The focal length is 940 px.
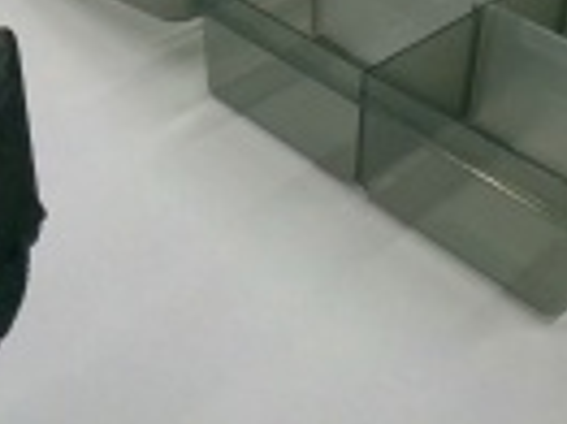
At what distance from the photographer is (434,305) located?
0.743ft

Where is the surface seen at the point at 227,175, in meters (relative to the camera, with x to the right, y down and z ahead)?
(-0.015, -0.010, 0.259)

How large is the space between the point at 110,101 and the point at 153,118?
1.6 cm

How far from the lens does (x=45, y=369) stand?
0.212 m

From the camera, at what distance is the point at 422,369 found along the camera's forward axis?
0.213m

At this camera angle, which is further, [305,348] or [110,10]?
[110,10]

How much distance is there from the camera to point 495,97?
10.20 inches

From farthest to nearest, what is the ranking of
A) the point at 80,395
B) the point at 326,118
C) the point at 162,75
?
the point at 162,75, the point at 326,118, the point at 80,395

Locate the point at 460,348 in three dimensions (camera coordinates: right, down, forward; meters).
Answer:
(0.041, 0.031, 0.217)

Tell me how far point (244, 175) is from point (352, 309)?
55mm

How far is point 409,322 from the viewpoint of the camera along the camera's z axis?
0.222 metres

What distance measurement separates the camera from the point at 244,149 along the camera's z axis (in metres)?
0.267

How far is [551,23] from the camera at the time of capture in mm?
280

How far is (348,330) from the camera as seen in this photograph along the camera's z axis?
221 mm

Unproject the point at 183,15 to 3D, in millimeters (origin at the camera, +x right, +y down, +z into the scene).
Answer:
(-30, -61, 288)

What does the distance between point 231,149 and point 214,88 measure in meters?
0.025

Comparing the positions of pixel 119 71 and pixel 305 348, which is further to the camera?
pixel 119 71

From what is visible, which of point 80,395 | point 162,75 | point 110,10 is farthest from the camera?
point 110,10

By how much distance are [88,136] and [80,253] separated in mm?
46

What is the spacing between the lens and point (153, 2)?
0.972ft

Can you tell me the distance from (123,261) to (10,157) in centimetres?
14.6

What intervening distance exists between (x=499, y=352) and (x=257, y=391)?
2.20 inches

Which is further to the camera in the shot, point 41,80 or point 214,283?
point 41,80
